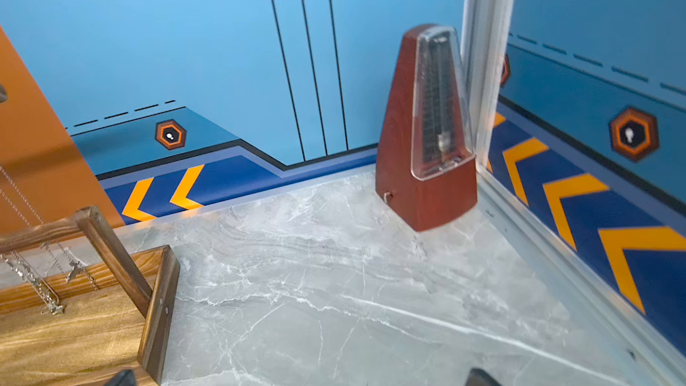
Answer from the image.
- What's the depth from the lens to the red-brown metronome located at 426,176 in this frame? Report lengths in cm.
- About 36.7 cm.
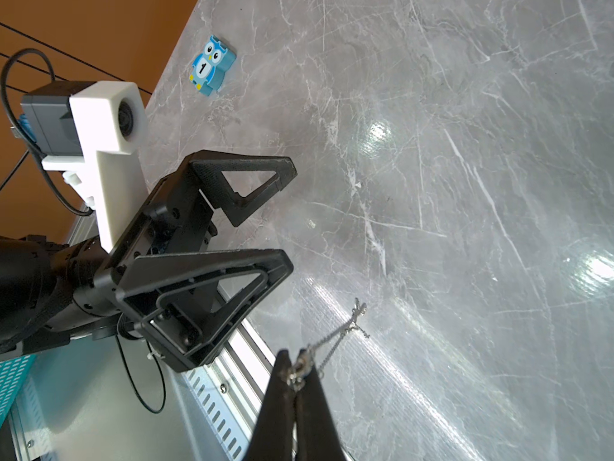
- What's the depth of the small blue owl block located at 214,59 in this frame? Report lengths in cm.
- About 43.0 cm.
